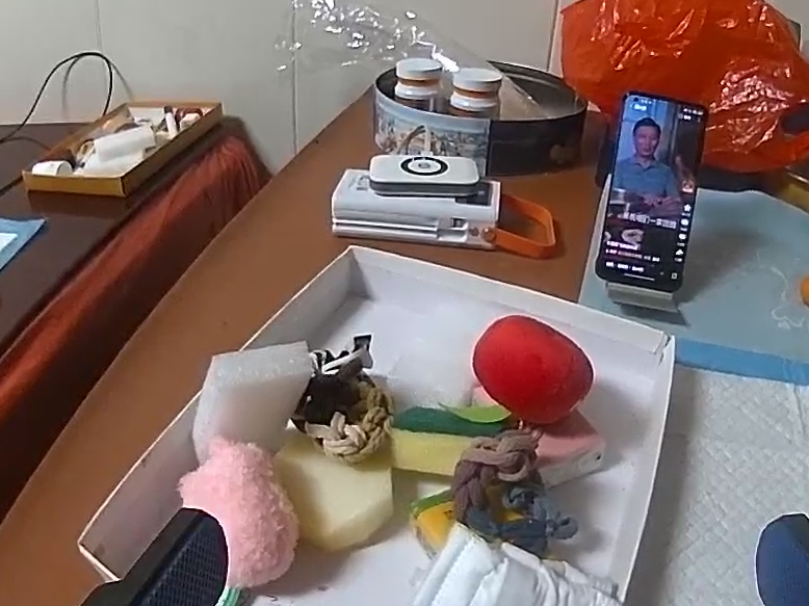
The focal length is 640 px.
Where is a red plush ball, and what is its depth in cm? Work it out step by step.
Position in the image: (525, 363)
Endpoints: (480, 338), (581, 401)
Size in pixels = sqrt((581 - 480)**2 + (401 - 338)**2) = 119 px
Physical size ~ 6.4 cm
Distance from the camera = focal length * physical size / size in pixels = 640 * 6.4 / 119 = 34.4 cm
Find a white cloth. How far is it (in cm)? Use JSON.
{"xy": [496, 593], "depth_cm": 25.6}
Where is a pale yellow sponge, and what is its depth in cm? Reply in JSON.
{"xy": [345, 503], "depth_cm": 31.7}
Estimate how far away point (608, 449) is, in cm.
39.7
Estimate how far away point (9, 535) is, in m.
0.284
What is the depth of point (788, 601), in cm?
9.4
